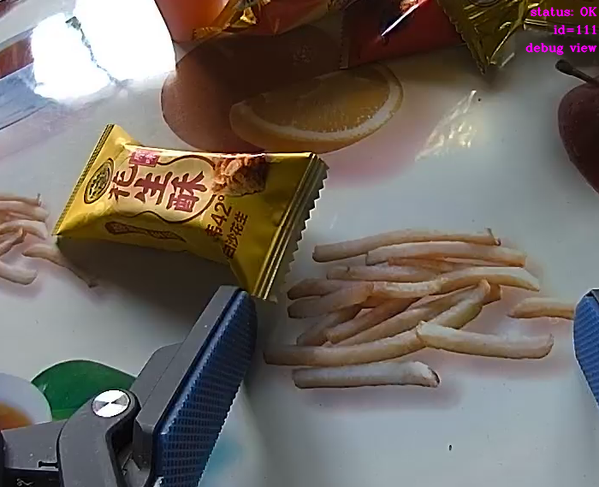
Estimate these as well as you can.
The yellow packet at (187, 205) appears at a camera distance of 12.7 centimetres.
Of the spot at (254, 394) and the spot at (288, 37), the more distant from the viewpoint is the spot at (288, 37).
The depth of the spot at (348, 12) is 17.8 centimetres.
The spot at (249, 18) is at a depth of 16.3 centimetres.
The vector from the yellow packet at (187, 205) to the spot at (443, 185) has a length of 6.9 centimetres.
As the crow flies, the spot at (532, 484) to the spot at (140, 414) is 8.1 centimetres.
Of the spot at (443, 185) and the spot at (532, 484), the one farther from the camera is the spot at (443, 185).
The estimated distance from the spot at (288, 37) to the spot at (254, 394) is 12.7 centimetres.
